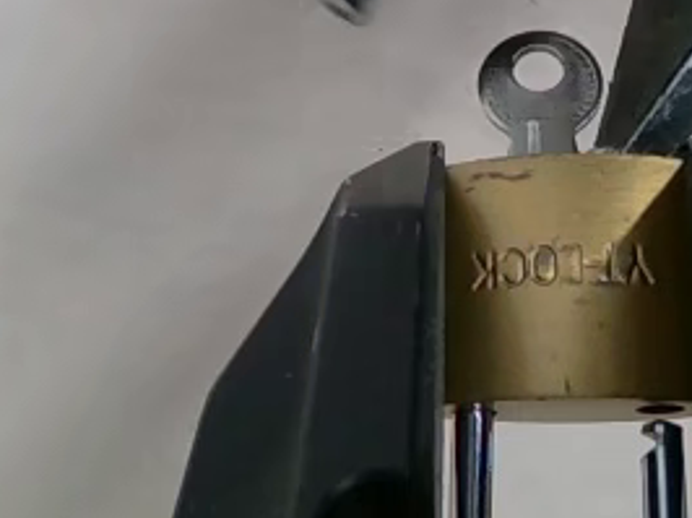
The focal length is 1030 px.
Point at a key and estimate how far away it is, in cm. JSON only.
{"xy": [542, 79], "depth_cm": 10.7}
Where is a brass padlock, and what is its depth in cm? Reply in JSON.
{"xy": [571, 279], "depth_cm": 9.3}
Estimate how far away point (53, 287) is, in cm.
22.5
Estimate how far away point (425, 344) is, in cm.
7.5
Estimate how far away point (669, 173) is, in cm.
9.8
